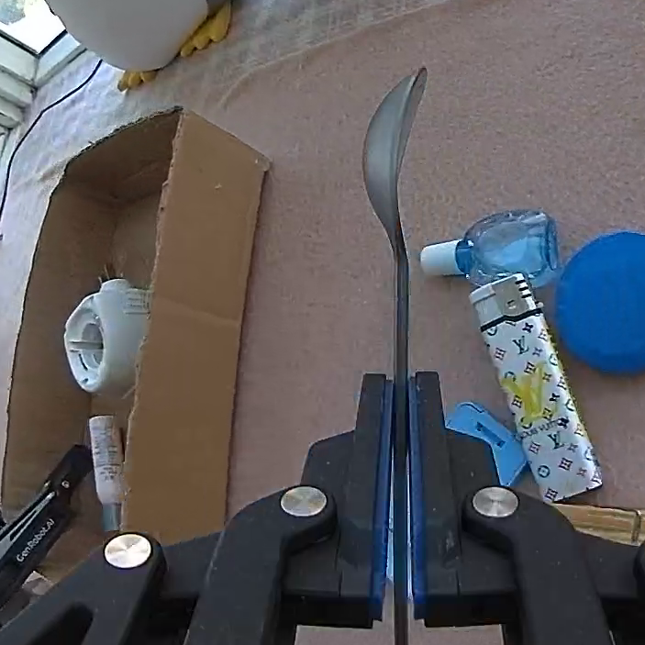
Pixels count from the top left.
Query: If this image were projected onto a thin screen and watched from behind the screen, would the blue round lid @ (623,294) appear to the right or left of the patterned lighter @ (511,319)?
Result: left
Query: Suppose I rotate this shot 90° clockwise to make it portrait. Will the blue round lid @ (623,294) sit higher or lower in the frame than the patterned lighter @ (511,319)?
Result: lower
